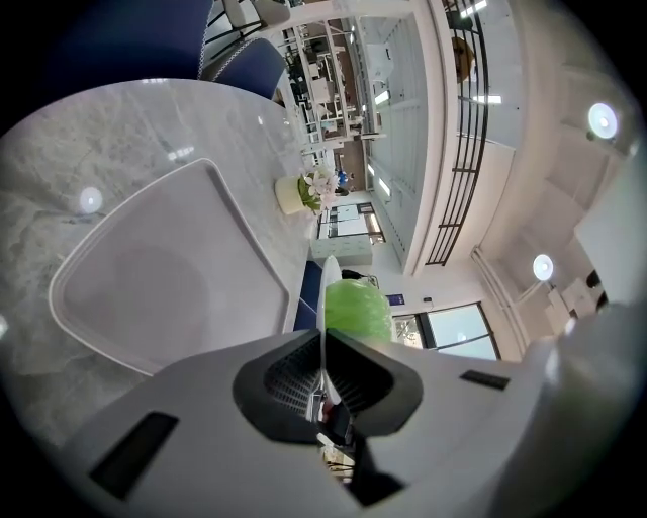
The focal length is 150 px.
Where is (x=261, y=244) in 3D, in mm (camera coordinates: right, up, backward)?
(-156, 32, -376)

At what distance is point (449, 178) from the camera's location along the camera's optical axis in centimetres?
202.3

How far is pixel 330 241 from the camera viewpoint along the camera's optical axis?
4.84 metres

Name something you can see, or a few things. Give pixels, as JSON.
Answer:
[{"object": "cabbage", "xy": [358, 310]}, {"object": "tray", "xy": [152, 278]}, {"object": "dish", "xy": [331, 271]}]

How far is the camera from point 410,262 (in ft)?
11.92

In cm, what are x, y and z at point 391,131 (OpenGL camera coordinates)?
(197.4, 358.1, -341.0)

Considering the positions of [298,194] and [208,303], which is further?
[298,194]

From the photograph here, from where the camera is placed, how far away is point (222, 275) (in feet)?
0.75

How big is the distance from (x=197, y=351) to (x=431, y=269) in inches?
197.44

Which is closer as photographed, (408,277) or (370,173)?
(408,277)

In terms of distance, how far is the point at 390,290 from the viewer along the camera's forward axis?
3.74 m

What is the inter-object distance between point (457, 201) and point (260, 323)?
13.084ft

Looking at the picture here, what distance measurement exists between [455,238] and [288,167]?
14.411 ft

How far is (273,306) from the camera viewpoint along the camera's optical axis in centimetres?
37.3

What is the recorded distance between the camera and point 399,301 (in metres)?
3.48

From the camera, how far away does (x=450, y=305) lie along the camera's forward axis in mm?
3136

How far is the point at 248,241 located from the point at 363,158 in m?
7.10

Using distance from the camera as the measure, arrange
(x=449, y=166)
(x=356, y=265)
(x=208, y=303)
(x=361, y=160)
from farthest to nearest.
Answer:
1. (x=361, y=160)
2. (x=356, y=265)
3. (x=449, y=166)
4. (x=208, y=303)
